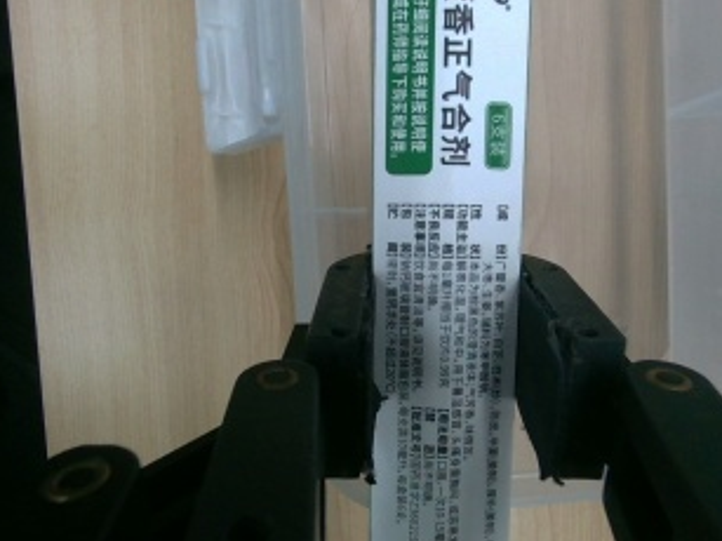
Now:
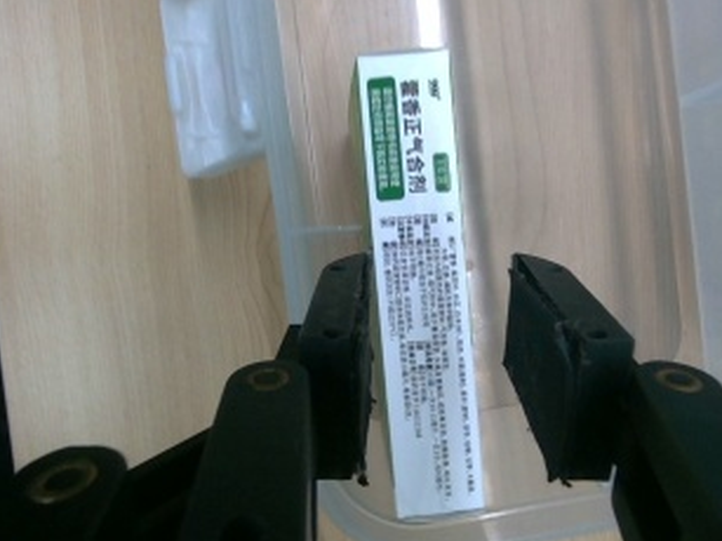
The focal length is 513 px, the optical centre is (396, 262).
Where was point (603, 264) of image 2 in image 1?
[600, 263]
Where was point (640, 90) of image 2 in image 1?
[653, 92]
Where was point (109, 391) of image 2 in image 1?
[130, 345]
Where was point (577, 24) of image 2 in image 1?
[595, 24]
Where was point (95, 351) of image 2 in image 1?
[119, 308]
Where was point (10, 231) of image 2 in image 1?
[48, 192]
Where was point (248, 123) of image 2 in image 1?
[268, 108]
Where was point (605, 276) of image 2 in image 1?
[602, 275]
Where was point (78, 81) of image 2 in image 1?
[116, 54]
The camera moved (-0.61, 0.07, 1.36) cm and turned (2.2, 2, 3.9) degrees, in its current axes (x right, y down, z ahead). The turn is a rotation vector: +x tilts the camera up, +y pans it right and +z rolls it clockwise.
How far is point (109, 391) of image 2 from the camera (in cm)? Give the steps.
In image 1: (130, 345)
Lens distortion: small
With the camera's turn undone = (130, 345) rotated by (-2.2, -2, -3.9) degrees = (112, 386)
Shift in y = 386 − 391 = -5 px, too small to triangulate
Depth ≈ 23.5 cm
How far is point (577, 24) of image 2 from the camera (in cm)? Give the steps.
In image 1: (595, 24)
Lens distortion: small
With the camera's turn undone = (595, 24) rotated by (-2.2, -2, -3.9) degrees = (556, 38)
Shift in x = 556 − 577 = -21 px
Pixels from centre = 556 − 396 = 160 px
Depth = (focal length × move right − pixels from centre × move ahead) / shift = (513 × (-0.61) − 160 × 1.36) / (-21) = (-312.93 − 217.6) / (-21) = -530.53 / (-21) = 25.3 cm
